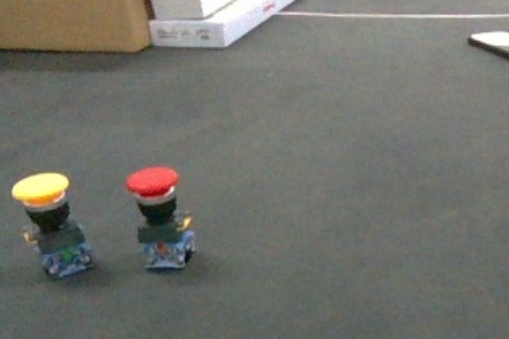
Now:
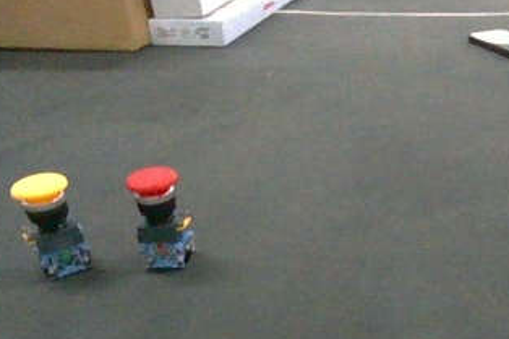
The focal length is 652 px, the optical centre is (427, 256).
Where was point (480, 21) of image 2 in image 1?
[480, 23]
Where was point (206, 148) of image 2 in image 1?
[207, 149]
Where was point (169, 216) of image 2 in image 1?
[169, 216]
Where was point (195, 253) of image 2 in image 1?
[195, 253]
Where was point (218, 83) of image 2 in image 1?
[218, 84]
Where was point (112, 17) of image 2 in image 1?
[113, 18]
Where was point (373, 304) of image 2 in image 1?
[372, 304]
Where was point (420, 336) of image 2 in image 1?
[419, 336]
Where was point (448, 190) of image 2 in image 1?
[447, 191]
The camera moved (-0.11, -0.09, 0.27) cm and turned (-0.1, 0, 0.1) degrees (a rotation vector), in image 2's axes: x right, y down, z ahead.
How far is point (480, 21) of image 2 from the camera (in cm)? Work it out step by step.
Same point in image 1: (480, 23)
Lens distortion: small
Without the rotation = (480, 23) rotated by (0.1, 0, -0.1) degrees = (480, 22)
Disparity in y = 22 - 21 = 1 px, too small to triangulate
Estimated depth ≈ 135.4 cm
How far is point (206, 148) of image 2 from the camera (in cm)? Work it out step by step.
Same point in image 1: (207, 149)
Lens distortion: small
Without the rotation = (207, 149) rotated by (0.1, 0, -0.1) degrees = (207, 148)
Disparity in x = 207 - 206 = 1 px, too small to triangulate
Estimated depth ≈ 76.1 cm
